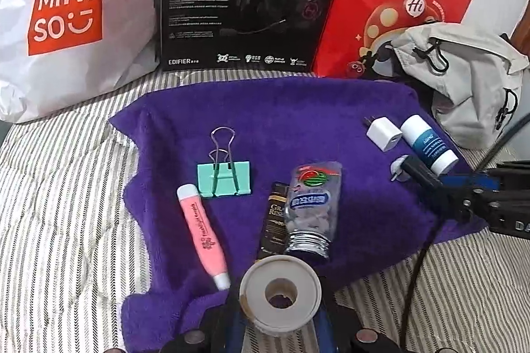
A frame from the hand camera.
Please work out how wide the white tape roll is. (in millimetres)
Roughly 30 mm.
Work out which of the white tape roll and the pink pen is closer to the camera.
The white tape roll.
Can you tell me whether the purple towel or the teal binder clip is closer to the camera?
The teal binder clip.
